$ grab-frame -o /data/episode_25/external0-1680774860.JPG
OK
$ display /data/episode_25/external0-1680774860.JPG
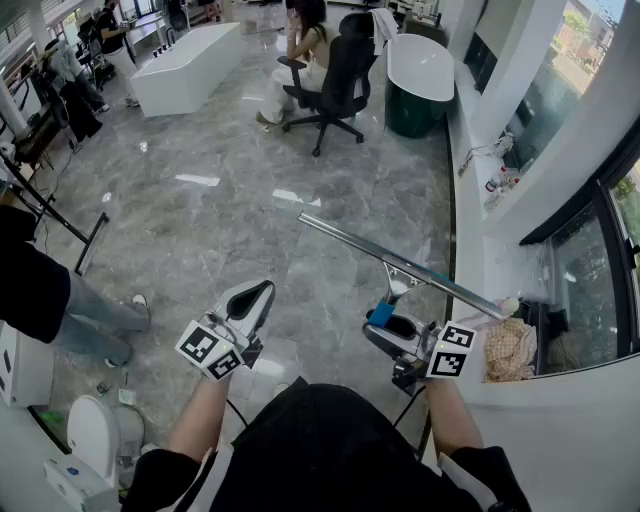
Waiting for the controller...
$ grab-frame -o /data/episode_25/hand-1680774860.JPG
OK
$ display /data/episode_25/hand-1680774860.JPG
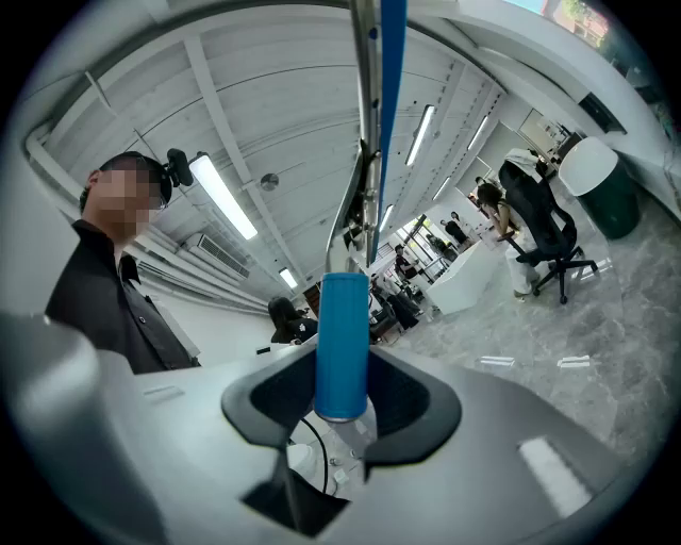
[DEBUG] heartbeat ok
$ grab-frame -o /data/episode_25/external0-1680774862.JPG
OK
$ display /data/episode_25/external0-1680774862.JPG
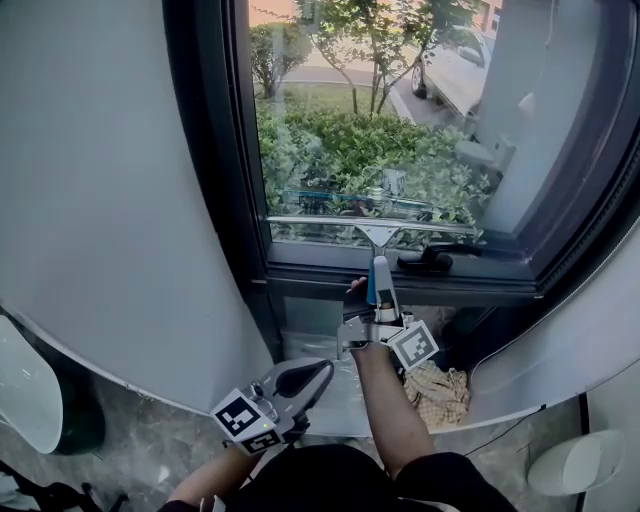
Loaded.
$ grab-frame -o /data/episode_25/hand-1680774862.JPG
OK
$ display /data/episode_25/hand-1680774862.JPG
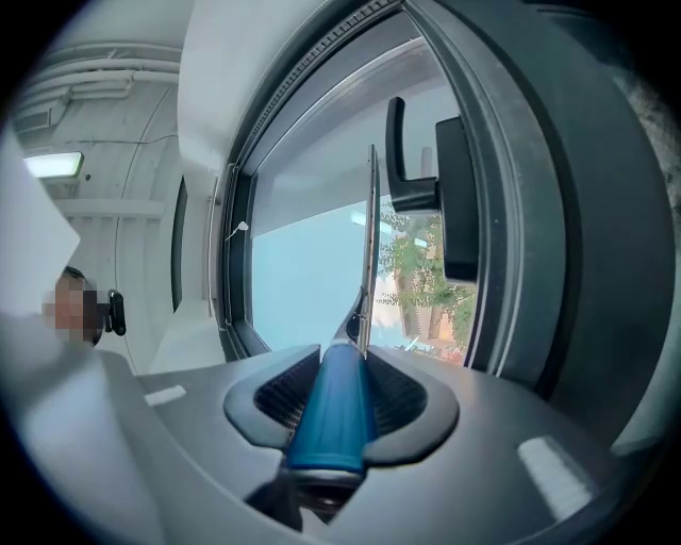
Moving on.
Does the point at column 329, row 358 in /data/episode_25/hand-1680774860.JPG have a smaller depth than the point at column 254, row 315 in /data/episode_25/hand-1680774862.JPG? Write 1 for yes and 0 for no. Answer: 1
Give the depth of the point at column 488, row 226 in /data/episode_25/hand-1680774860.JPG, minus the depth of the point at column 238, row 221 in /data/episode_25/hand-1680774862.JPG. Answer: 4.23 m
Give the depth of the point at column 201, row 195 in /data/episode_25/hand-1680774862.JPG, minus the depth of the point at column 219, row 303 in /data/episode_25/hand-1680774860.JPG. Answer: -1.51 m
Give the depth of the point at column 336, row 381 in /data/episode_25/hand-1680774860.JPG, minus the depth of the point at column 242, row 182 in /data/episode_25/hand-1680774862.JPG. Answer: -0.47 m
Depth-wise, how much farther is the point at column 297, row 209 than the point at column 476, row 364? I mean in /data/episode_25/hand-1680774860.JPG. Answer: Roughly 1.38 m
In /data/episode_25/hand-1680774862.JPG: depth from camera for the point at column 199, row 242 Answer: Roughly 0.92 m
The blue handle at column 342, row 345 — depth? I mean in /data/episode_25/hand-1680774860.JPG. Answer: Roughly 0.08 m
